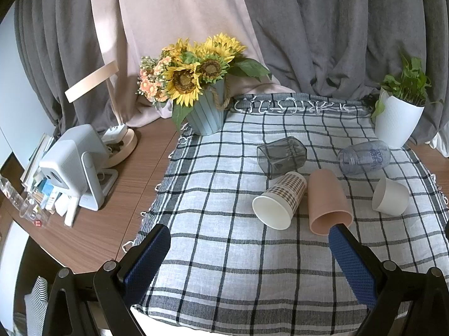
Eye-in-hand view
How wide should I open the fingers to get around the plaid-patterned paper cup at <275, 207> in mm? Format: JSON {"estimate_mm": 60}
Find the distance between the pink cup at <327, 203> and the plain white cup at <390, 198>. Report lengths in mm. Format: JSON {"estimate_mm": 137}
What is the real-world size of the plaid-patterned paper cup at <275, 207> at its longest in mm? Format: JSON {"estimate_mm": 105}
